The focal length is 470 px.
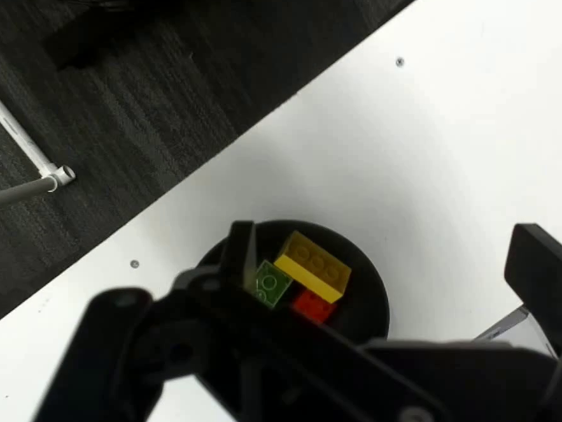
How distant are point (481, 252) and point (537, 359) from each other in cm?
38.3

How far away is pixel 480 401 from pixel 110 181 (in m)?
1.216

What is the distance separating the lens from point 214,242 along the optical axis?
0.431m

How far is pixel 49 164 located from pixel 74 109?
147 mm

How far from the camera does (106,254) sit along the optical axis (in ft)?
1.404

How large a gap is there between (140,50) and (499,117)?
951mm

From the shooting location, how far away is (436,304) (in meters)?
0.453

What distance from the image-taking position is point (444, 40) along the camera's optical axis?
40.3 centimetres

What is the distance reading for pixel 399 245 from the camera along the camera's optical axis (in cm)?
44.1

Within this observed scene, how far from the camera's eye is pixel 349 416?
72mm

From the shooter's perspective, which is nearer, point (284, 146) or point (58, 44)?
point (284, 146)

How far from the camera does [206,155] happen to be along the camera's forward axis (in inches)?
46.93

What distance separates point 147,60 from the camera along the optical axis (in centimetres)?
114.8

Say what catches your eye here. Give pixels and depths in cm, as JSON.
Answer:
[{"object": "green brick", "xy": [273, 285], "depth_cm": 41.8}, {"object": "yellow brick", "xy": [314, 267], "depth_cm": 38.3}]

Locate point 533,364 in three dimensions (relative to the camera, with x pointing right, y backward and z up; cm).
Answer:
(4.9, -8.9, -3.0)

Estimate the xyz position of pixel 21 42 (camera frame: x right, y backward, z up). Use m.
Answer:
(-0.616, -1.131, 0.400)

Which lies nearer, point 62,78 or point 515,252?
point 515,252

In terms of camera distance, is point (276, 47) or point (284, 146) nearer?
point (284, 146)
